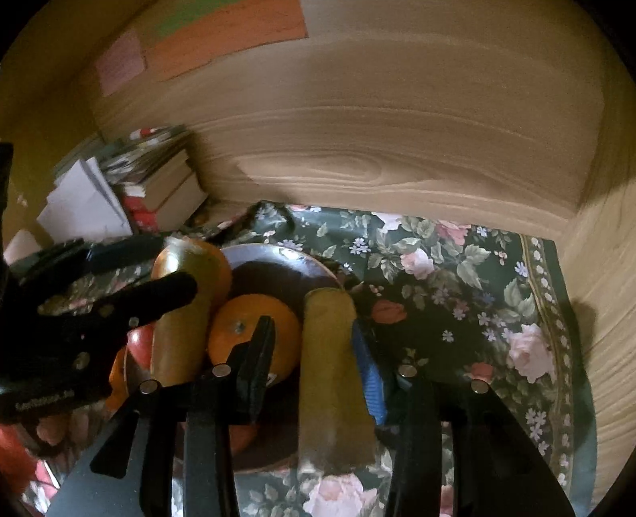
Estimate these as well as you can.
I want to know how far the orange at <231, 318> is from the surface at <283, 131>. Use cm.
21.1 centimeters
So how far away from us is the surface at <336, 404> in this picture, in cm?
9.5 centimeters
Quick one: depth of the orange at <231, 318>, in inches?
5.5 inches
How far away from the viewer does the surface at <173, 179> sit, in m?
0.291 meters
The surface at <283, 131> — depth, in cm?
25.1 centimeters
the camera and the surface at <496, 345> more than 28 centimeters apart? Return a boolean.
false
